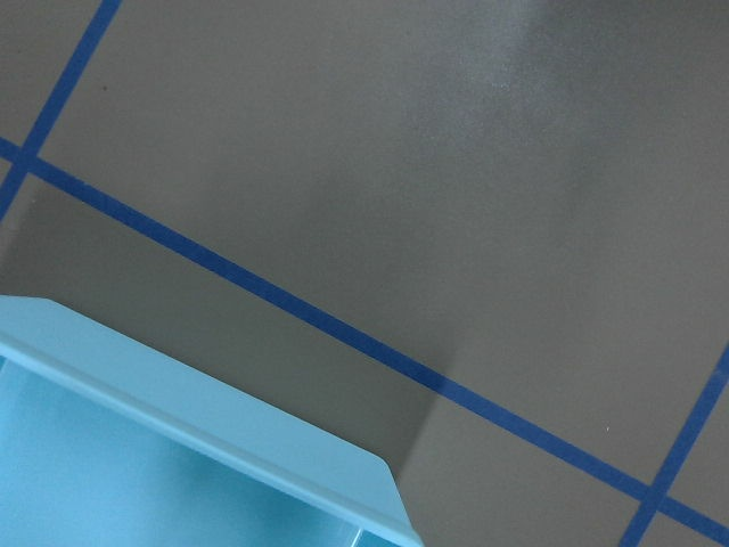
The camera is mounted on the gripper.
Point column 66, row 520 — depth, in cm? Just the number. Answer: 29.3
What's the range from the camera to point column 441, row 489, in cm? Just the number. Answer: 29.6
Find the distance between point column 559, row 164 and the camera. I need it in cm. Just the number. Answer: 29.6
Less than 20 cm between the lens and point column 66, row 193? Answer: Nope
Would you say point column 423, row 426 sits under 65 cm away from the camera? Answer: Yep
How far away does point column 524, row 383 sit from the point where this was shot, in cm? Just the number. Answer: 29.6
